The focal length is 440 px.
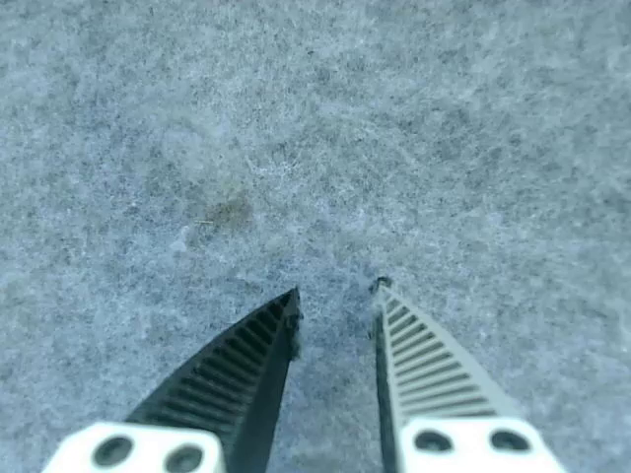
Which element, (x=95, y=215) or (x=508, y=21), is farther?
(x=95, y=215)

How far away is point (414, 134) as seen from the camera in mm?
131

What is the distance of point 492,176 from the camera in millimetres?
126

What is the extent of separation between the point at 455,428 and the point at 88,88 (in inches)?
6.03

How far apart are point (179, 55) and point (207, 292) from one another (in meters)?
0.078

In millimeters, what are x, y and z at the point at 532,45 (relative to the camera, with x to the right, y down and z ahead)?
(61, -53, 126)

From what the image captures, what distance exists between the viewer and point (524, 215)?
12.3cm

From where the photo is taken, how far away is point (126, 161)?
14.9cm

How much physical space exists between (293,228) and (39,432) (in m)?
0.109

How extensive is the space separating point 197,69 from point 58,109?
0.053 m

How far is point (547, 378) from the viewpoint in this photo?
11.9cm

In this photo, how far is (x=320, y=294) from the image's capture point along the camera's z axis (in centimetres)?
13.3

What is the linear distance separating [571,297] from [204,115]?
120mm

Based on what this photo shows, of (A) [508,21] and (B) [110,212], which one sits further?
(B) [110,212]

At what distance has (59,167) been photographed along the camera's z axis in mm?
154

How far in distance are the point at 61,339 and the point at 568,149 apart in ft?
0.544

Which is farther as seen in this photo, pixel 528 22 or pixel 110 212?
pixel 110 212

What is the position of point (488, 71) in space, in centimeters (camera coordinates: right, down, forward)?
(5.0, -4.7, 12.8)

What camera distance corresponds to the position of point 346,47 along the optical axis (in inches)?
5.38

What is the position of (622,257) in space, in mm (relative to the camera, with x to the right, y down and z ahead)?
(81, 6, 117)

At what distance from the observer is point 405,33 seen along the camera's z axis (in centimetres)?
13.3
